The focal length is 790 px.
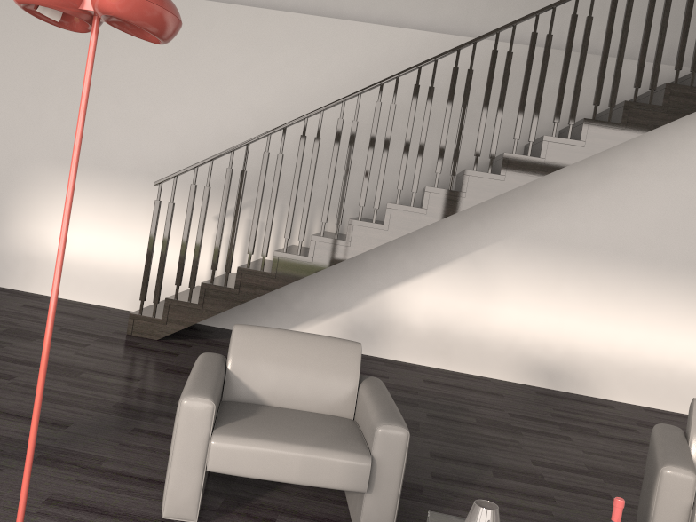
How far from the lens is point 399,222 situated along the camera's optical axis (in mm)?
6207

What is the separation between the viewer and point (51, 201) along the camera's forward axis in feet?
24.4

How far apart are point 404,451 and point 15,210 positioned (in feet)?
18.3

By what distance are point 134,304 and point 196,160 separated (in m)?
1.50

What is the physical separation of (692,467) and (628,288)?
3.88 meters

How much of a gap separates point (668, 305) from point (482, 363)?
170cm

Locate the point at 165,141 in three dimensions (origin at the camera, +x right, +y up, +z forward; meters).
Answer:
(-1.72, 1.12, 7.30)

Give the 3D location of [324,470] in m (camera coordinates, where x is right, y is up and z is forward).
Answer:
(-0.09, -0.82, 3.14)

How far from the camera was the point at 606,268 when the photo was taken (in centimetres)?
708

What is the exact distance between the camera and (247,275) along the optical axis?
20.8 feet

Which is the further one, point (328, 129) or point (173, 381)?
point (328, 129)

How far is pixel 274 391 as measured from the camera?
375 centimetres

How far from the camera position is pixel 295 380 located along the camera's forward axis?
12.4 ft

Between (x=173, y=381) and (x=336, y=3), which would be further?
(x=336, y=3)

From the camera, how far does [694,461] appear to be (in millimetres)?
3866

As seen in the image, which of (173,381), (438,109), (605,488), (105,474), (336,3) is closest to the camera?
(105,474)

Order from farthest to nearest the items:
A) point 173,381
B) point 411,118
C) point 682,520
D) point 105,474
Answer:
1. point 411,118
2. point 173,381
3. point 105,474
4. point 682,520

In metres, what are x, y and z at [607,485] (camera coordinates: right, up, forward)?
(1.51, -1.30, 4.71)

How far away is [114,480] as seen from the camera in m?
3.52

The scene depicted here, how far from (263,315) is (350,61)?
2.48 metres

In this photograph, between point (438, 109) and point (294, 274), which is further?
point (438, 109)

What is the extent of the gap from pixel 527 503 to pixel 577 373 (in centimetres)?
321

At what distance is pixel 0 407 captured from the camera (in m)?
4.19
